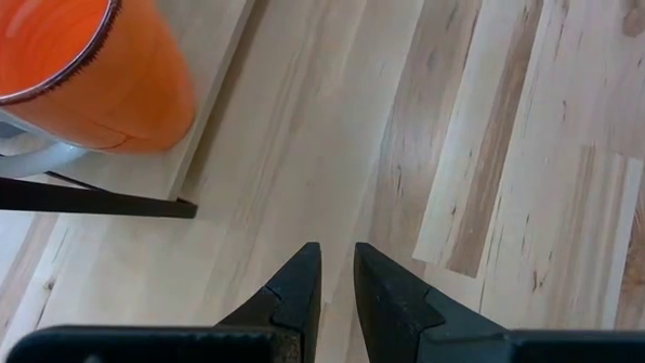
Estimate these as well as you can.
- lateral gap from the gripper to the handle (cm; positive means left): 17
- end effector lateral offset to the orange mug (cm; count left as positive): 9
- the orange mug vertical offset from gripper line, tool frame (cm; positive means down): -6
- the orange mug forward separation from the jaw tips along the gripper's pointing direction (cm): 3
